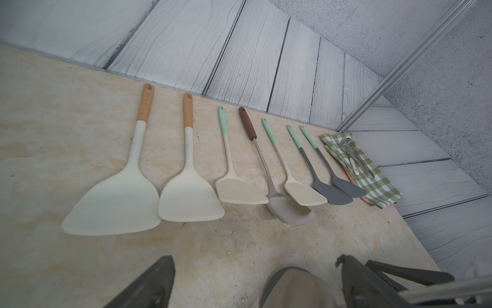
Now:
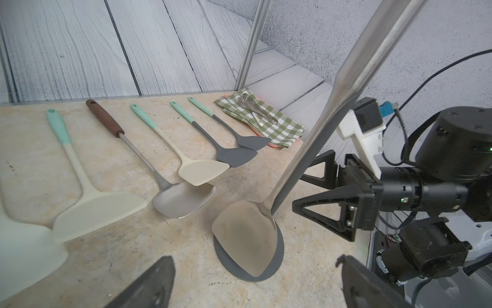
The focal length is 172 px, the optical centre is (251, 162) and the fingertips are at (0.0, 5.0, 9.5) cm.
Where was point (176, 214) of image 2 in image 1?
[281, 220]
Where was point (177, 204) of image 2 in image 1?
[282, 212]
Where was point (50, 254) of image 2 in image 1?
[215, 206]
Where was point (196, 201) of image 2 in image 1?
[295, 217]
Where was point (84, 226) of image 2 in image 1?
[231, 196]
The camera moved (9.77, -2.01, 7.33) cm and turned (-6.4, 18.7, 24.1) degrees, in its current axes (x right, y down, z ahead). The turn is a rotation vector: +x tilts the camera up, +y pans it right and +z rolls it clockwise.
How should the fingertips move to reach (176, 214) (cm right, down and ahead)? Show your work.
Same point in image 1: (281, 220)
Lens distortion: small
With the camera's turn undone = (281, 220) rotated by (6.4, -18.7, -24.1) degrees = (242, 194)
Parallax in x = 242 - 176 = 66 px
Pixels from centre = 242 - 251 = -9 px
Depth = (focal length * move right - pixels from centre * move ahead) / parallax = (172 * 9.77 - (-9) * 7.33) / 66 = (1680.44 - (-65.97)) / 66 = 1746.41 / 66 = 26.5 cm
Right of the camera ~ -11.7 cm
Down from the camera ~ 7.4 cm
Offset = (right, down, depth) - fingertips = (-11.7, 7.4, 26.5) - (0.0, 5.0, 9.5) = (-11.7, 2.4, 17.0) cm
Would closing now pinch that exact spot? no
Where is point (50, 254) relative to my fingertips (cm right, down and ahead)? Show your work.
Same point in image 1: (215, 206)
Lens distortion: small
With the camera's turn undone = (215, 206) rotated by (6.4, -18.7, -24.1) degrees = (174, 214)
Parallax in x = 174 - 50 = 124 px
Pixels from centre = 174 - 251 = -77 px
Depth = (focal length * move right - pixels from centre * move ahead) / parallax = (172 * 9.77 - (-77) * 7.33) / 124 = (1680.44 - (-564.41)) / 124 = 2244.85 / 124 = 18.1 cm
Right of the camera ~ -21.3 cm
Down from the camera ~ 9.0 cm
Offset = (right, down, depth) - fingertips = (-21.3, 9.0, 18.1) - (0.0, 5.0, 9.5) = (-21.3, 4.0, 8.6) cm
Would closing now pinch that exact spot? no
